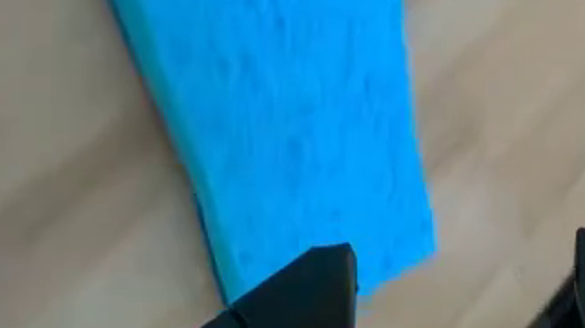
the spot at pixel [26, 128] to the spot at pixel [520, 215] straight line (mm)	170
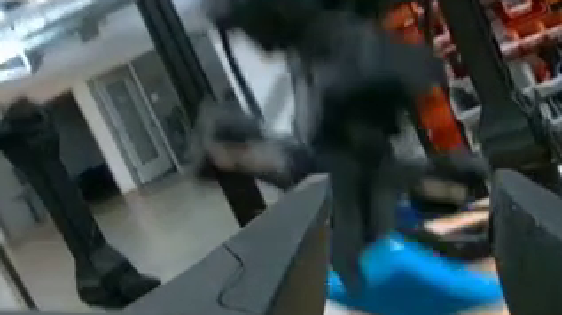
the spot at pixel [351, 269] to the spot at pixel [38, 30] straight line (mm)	5145
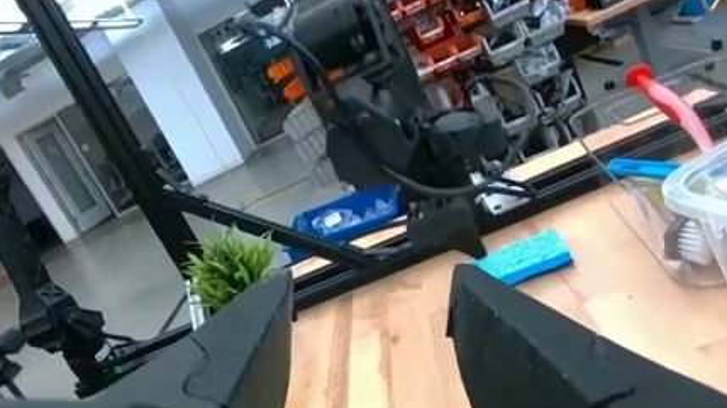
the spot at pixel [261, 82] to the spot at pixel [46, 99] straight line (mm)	2073
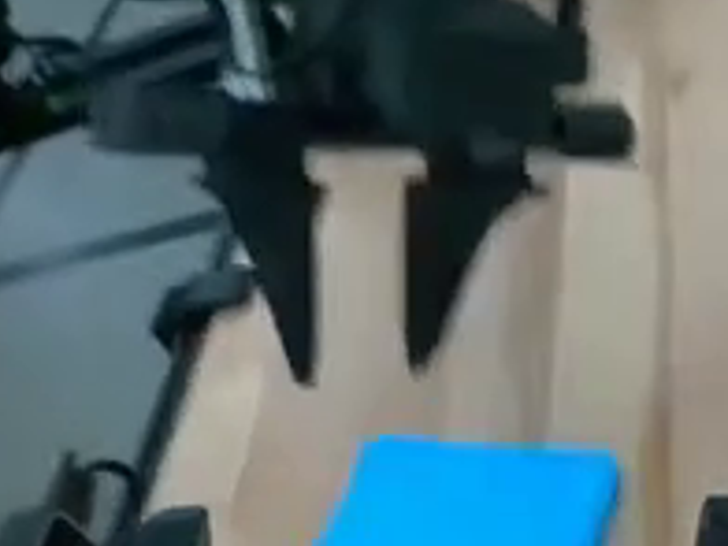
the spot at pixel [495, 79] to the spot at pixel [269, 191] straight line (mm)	80
